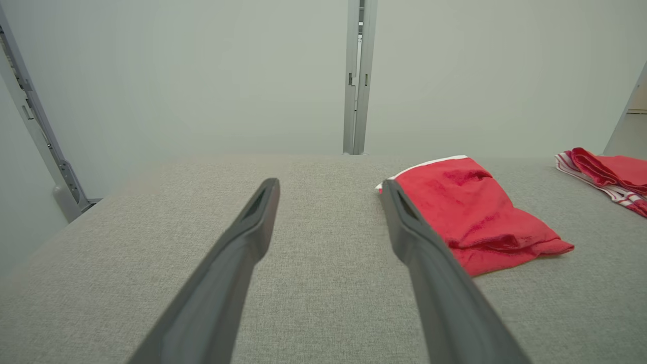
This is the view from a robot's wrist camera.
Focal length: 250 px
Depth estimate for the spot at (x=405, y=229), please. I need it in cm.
Roughly 8.5 centimetres from the viewpoint.
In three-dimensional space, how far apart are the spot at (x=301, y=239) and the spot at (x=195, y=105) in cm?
Close to 69.1 centimetres.
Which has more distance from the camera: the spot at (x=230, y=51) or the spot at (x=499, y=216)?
My answer is the spot at (x=230, y=51).
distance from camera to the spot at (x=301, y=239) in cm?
It's roughly 29.7 centimetres from the lens.
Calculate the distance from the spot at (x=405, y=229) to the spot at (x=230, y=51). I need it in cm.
Just about 79.7 centimetres.
